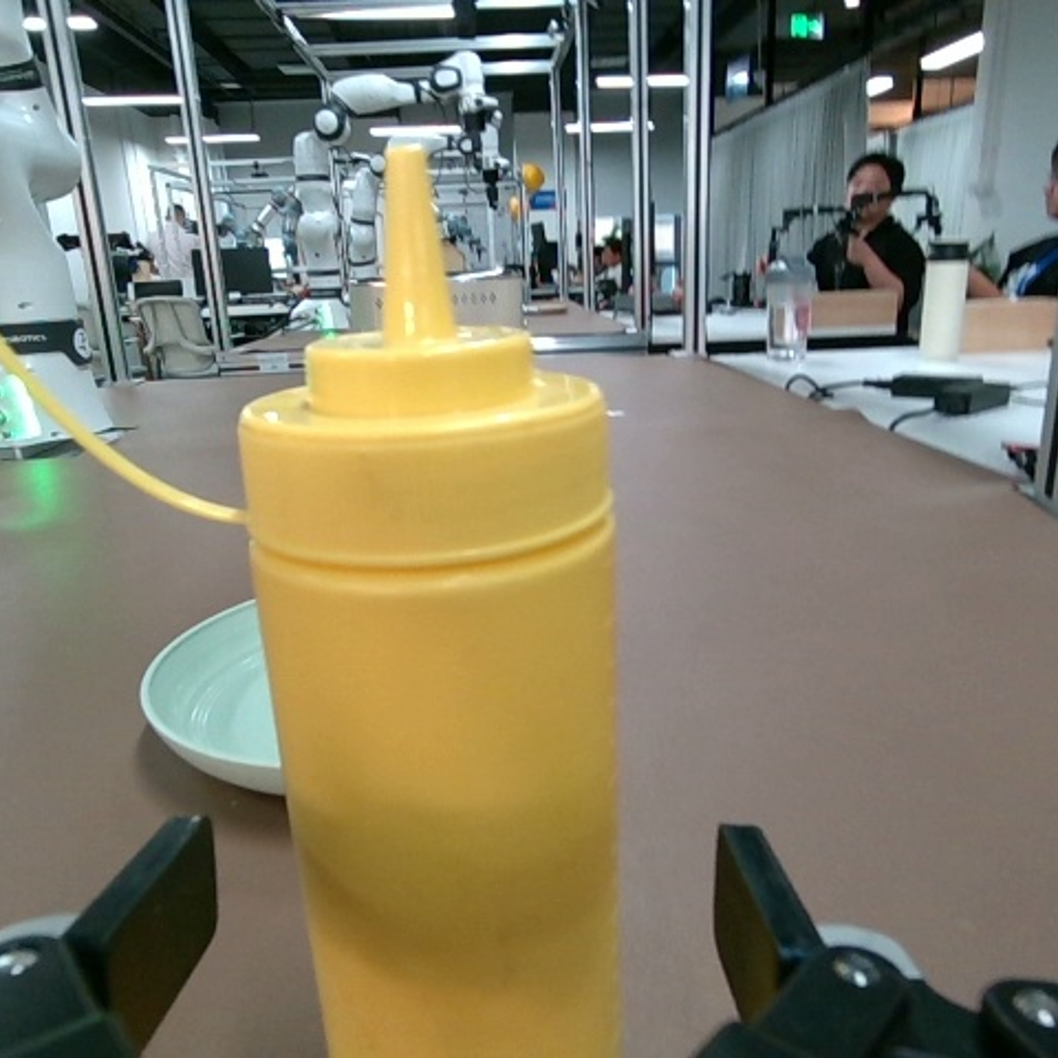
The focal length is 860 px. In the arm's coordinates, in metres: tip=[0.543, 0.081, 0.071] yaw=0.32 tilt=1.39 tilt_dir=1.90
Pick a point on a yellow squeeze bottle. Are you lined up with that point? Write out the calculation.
Yellow squeeze bottle: pixel (433, 728)
Spot straight below the gripper: (473, 843)
Error right in the image ≈ -0.002 m
Error up in the image ≈ -0.026 m (as if seen from straight overhead; perspective puts the point's pixel above the landing spot)
Image right, in the arm's axes = (cos(yaw), sin(yaw)) = (cos(0.32), sin(0.32)) = (0.949, 0.315)
Image up, in the arm's axes = (-sin(yaw), cos(yaw)) = (-0.315, 0.949)
Move = error right · image right + error up · image up = -0.002 · (0.949, 0.315) + (-0.026) · (-0.315, 0.949) = (0.006, -0.025) m
Goal = tip + move = (0.543, 0.081) + (0.006, -0.025) = (0.549, 0.056) m
Distance to move = √(0.006² + (-0.025)²) = 0.026 m
Lined up (within 0.02 m)? 0.026 ≥ 0.02, so no
